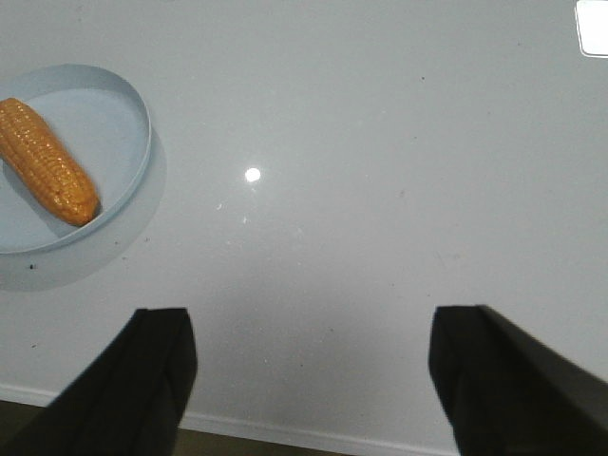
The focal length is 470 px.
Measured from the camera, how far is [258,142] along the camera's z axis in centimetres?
39.4

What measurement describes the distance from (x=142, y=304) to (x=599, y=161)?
1.183 feet

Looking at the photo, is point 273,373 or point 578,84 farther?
point 578,84

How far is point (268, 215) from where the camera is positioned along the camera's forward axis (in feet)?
1.188

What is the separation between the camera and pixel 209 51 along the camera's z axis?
1.464ft

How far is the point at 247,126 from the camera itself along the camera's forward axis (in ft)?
1.322

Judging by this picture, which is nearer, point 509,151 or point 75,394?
point 75,394

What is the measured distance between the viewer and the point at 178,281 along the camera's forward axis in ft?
1.124

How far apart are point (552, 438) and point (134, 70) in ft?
1.481

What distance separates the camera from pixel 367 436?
11.36 inches

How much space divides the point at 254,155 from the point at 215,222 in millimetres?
67

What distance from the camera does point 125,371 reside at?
85mm

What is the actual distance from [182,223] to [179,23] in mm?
224

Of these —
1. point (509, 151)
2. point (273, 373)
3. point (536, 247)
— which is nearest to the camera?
point (273, 373)

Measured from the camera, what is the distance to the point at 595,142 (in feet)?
1.220

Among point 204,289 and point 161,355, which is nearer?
point 161,355

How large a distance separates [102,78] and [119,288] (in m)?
0.202

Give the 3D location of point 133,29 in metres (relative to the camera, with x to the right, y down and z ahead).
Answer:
(-0.166, -0.185, 0.467)

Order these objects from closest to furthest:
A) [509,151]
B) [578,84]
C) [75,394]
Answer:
[75,394] < [509,151] < [578,84]

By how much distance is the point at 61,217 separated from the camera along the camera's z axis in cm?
34.8

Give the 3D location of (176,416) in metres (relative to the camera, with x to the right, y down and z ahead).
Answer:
(-0.025, 0.040, 0.093)

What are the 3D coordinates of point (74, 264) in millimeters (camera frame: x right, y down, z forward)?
(-170, 36, 354)

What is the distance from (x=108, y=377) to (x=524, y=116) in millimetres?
390
